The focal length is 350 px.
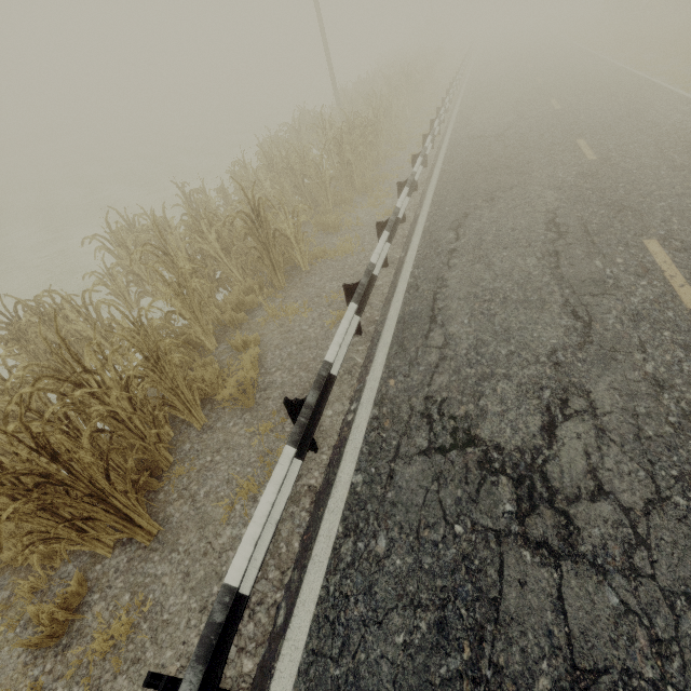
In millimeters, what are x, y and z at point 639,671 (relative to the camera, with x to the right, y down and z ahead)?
(1770, 1958, 2078)

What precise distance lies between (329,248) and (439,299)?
128 inches

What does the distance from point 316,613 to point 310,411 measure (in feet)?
5.06

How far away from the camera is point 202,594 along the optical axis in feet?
10.0

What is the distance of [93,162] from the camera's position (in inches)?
1244

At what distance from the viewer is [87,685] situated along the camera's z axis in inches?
107

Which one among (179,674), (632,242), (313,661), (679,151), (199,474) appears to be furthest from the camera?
(679,151)

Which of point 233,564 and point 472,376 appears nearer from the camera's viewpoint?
point 233,564

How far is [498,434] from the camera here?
11.2 feet

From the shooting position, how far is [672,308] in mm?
4180

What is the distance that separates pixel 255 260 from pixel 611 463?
6.11m

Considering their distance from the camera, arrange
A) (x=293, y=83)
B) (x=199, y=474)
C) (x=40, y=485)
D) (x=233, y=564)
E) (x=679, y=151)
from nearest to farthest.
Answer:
(x=233, y=564)
(x=40, y=485)
(x=199, y=474)
(x=679, y=151)
(x=293, y=83)

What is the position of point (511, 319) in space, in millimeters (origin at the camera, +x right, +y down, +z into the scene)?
(2213, -353, 4613)

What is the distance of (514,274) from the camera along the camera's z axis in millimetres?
5332

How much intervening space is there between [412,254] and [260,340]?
327 centimetres

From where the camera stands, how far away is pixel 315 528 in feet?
10.4

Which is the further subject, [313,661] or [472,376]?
[472,376]

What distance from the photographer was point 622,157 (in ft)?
25.9

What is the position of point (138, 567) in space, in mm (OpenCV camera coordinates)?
(-1993, 2139, 3330)

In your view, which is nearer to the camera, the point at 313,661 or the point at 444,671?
the point at 444,671
